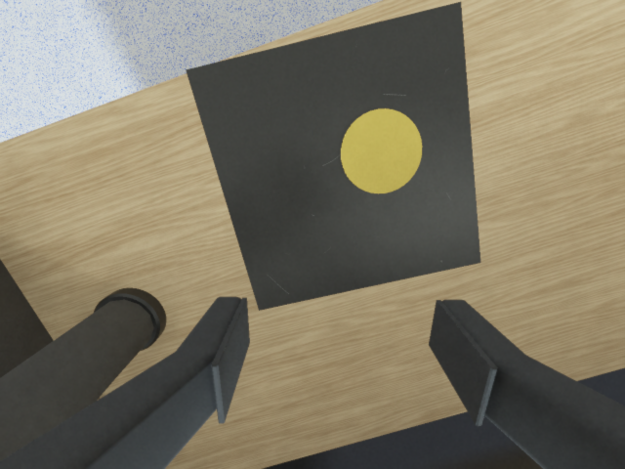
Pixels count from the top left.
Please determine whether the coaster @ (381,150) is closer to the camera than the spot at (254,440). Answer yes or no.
yes

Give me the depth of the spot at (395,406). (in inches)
around 17.3 in

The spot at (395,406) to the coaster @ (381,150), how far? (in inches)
around 15.6 in

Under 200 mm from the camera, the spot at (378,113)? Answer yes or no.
no

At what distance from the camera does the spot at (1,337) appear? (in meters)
around 0.341 m

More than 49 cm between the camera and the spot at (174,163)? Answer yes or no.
no

